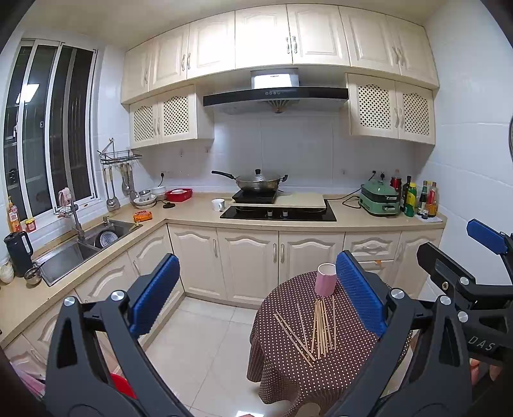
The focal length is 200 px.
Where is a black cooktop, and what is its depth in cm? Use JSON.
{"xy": [244, 213], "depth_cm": 135.6}
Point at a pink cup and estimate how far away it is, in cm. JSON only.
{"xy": [326, 271], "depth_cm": 69.2}
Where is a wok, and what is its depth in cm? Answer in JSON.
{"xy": [255, 183], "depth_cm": 132.0}
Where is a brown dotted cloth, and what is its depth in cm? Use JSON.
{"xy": [276, 365], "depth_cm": 39.4}
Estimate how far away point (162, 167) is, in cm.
184.9
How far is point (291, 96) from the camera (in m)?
1.000
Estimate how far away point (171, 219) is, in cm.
129.7
